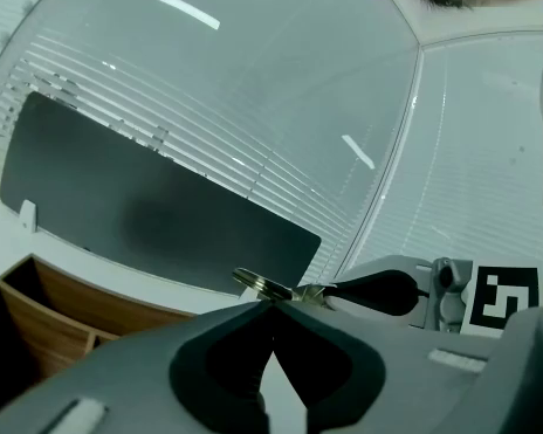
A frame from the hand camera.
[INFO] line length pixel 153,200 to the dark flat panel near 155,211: 2.0cm.
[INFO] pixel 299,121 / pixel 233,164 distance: 21.9cm.
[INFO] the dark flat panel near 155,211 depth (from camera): 30.2cm.
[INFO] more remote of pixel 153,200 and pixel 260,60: Pixel 260,60.
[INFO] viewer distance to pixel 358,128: 54.3cm.
